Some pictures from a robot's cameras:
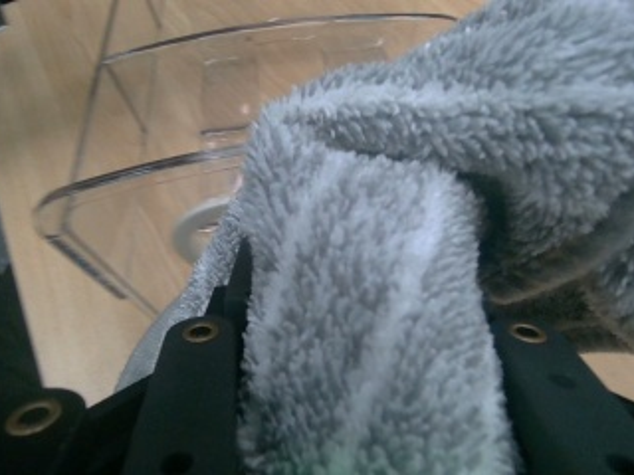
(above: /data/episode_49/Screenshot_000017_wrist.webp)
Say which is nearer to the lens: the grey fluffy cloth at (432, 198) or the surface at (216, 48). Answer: The grey fluffy cloth at (432, 198)
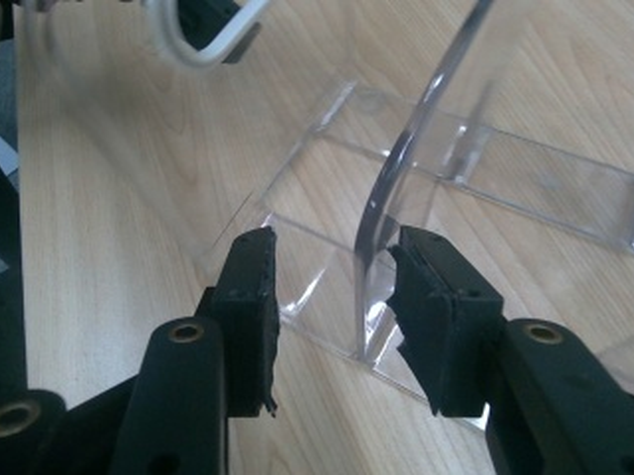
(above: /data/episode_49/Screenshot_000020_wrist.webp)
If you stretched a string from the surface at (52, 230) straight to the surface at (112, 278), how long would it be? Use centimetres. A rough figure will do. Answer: Approximately 5 centimetres
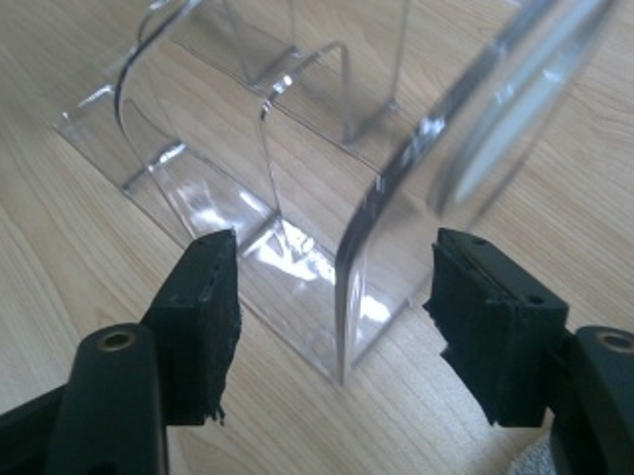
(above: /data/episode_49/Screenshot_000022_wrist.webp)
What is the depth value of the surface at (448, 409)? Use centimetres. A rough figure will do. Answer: Approximately 18 centimetres
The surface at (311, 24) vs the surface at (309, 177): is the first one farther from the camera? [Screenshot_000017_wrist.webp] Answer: Yes
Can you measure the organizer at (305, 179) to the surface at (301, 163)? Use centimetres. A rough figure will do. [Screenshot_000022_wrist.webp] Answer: Approximately 1 centimetre
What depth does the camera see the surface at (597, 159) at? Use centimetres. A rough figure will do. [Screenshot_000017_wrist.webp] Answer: Approximately 7 centimetres
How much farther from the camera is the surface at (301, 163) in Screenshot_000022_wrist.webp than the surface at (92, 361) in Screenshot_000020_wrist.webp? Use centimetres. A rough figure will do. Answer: 5 centimetres
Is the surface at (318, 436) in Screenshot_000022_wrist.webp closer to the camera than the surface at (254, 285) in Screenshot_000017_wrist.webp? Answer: No
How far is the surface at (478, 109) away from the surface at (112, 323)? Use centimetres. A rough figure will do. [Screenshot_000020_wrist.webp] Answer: Approximately 22 centimetres
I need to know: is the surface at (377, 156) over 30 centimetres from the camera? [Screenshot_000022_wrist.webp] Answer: No
